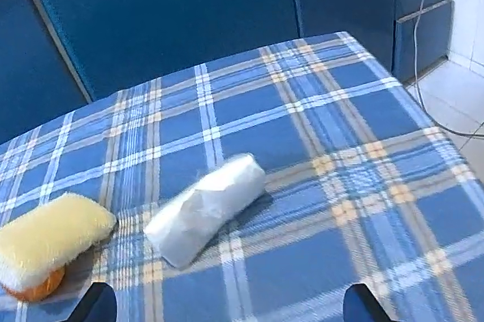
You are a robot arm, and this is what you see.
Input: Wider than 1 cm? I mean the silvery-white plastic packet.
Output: yes
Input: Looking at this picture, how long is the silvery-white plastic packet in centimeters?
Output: 7.1 cm
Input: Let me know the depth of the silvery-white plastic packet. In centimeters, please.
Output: 18.1 cm
